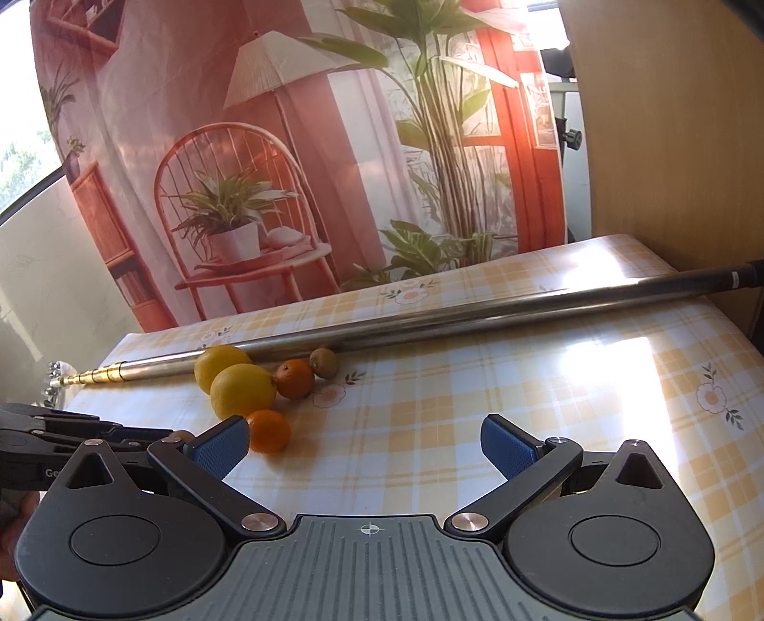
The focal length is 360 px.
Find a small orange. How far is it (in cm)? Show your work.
Pixel: (269, 428)
Opposite edges: (265, 409), (272, 453)
Size in pixels = √((272 − 265)² + (453 − 409)²) = 45 px
True size ≈ 3.5 cm
Depth = focal length × true size ÷ size in pixels = 360 × 3.5 ÷ 45 = 28.0 cm
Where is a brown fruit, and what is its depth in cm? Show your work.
Pixel: (324, 365)
Opposite edges: (323, 347), (323, 378)
Size in pixels = 378 − 347 = 31 px
True size ≈ 2.8 cm
Depth = focal length × true size ÷ size in pixels = 360 × 2.8 ÷ 31 = 32.5 cm
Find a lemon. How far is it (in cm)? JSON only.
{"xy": [242, 389], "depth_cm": 28.8}
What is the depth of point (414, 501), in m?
0.21
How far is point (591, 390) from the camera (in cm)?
22.8
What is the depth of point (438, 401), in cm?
27.2
